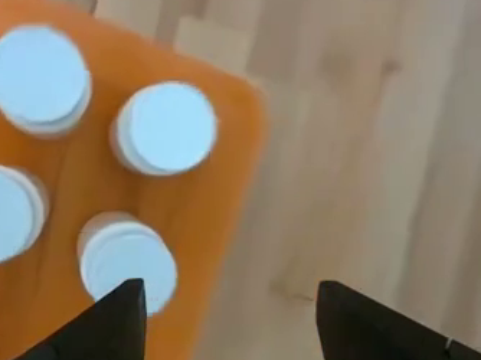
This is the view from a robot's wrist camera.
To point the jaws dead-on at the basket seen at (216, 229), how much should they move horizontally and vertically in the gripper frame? 5 mm right, then 46 mm down
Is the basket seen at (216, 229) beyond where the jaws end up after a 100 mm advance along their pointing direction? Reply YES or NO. YES
